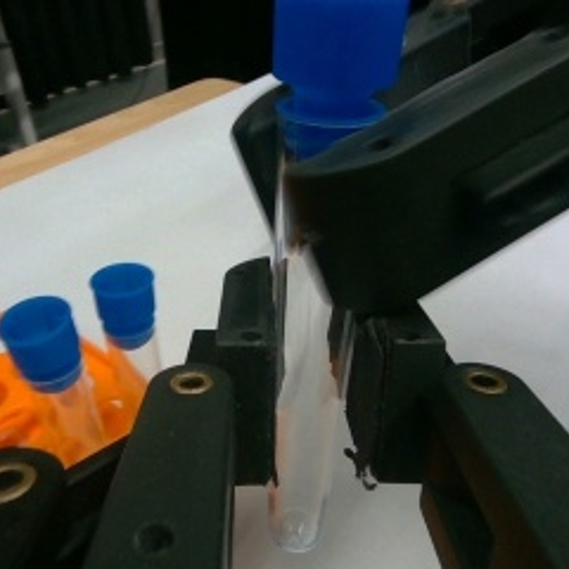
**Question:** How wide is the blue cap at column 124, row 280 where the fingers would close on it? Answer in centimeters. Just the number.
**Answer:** 1.4

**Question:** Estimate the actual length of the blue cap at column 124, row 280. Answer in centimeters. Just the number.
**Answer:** 2.2

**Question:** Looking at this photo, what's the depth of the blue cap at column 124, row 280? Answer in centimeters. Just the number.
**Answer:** 13.5

